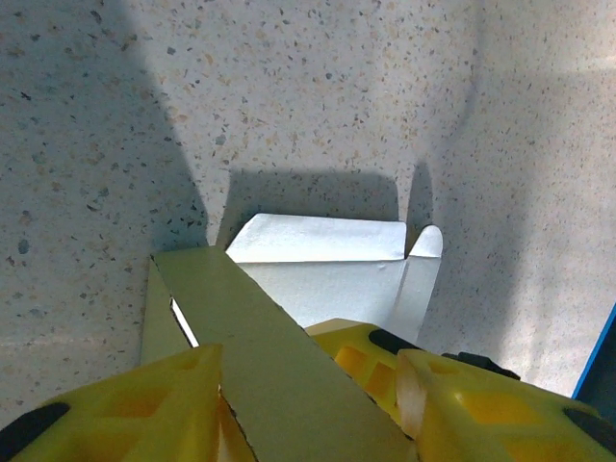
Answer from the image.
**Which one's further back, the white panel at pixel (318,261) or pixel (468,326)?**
pixel (468,326)

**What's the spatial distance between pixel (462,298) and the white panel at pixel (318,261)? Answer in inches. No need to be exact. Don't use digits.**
seven inches

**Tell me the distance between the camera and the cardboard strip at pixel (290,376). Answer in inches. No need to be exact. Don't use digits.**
four inches

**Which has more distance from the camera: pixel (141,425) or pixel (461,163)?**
pixel (461,163)

